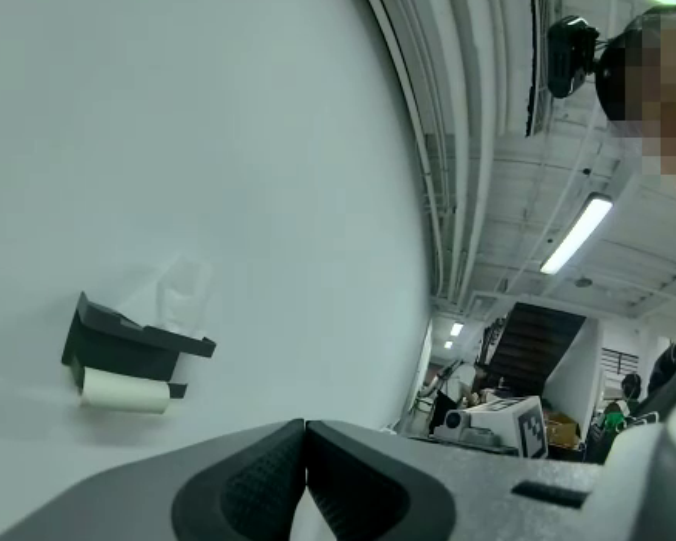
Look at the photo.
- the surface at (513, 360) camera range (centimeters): 407
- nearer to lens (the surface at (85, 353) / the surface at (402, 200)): surface at (85, 353)
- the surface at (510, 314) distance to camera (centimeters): 368
